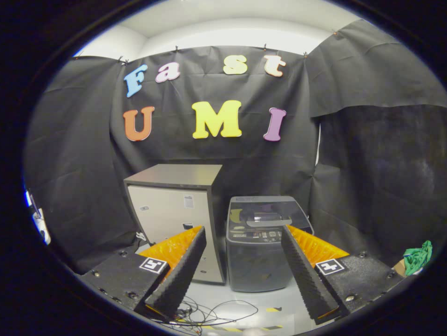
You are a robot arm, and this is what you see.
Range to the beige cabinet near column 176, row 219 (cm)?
The camera is 51.5 cm from the beige cabinet near column 176, row 219.
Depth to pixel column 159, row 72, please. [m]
Somewhere near 0.885 m.
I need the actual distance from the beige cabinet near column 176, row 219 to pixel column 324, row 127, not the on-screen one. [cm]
The distance is about 109.7 cm.
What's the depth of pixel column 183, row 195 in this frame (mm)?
About 484 mm from the camera.
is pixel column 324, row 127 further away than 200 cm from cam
No.
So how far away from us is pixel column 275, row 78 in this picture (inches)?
About 34.8 in.
